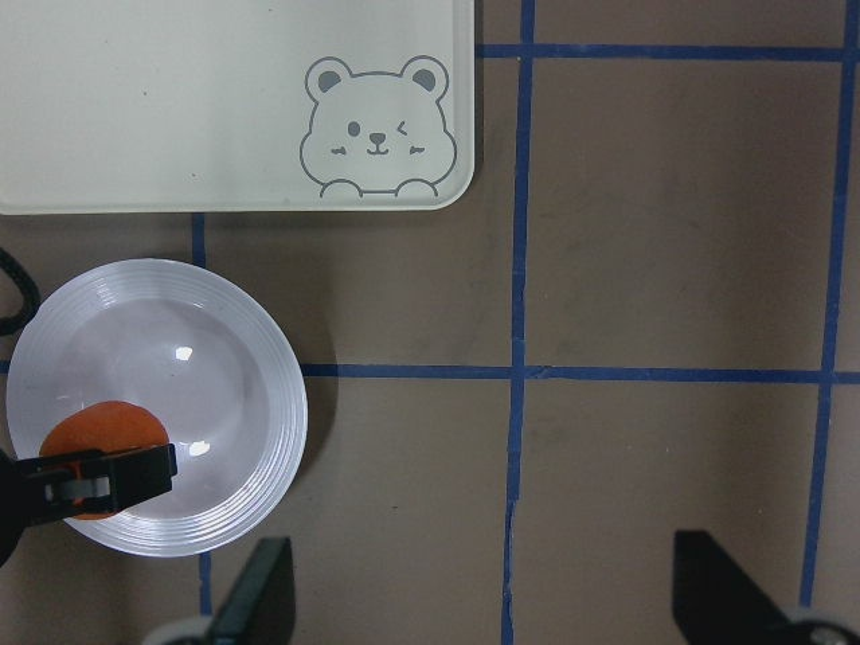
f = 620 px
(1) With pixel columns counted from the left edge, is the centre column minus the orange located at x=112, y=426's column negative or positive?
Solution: positive
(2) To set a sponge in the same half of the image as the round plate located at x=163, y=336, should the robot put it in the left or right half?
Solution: left
